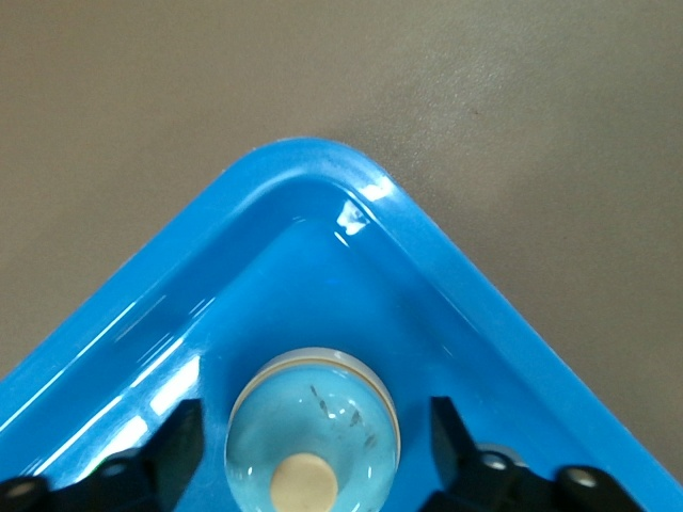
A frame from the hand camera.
the pale blue bell at (x=314, y=427) distance to camera: 12.6 cm
distance from camera to the surface at (x=281, y=435): 12.6 cm
distance from camera to the surface at (x=288, y=86): 16.9 cm
